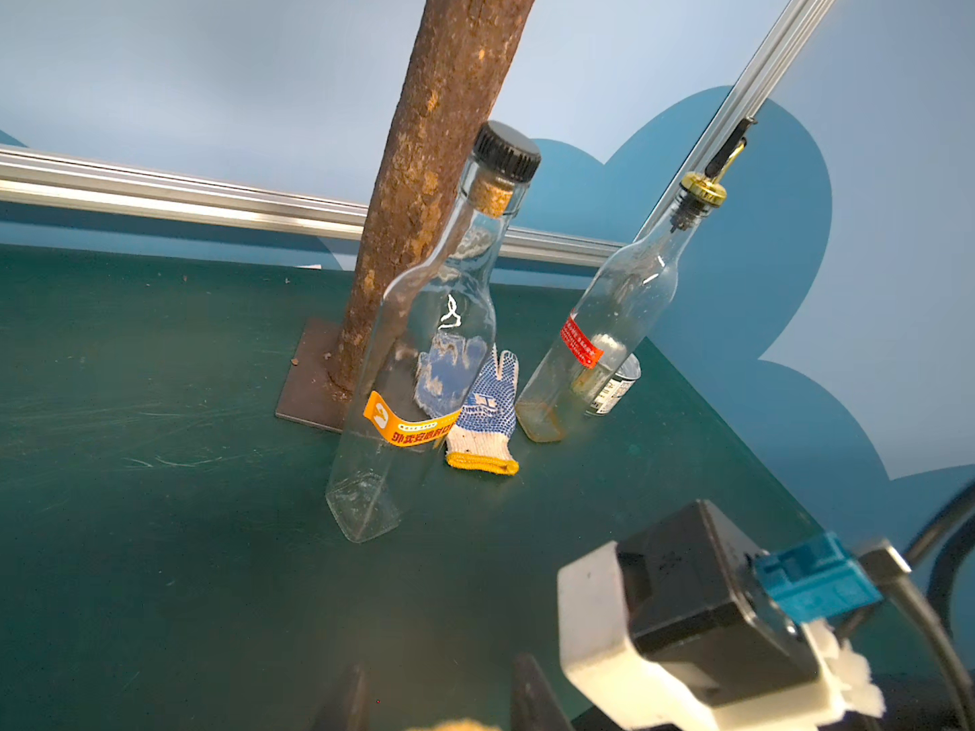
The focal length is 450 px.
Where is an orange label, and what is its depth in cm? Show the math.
Position in the image: (406, 433)
Edges: (363, 413), (447, 431)
Apparent size = √((447 − 363)² + (431 − 413)²) = 86 px
True size ≈ 5.1 cm
Depth = focal length × true size / apparent size = 450 × 5.1 / 86 = 26.7 cm
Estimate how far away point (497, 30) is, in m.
0.237
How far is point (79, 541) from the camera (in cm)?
27.7
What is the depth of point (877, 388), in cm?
55.0
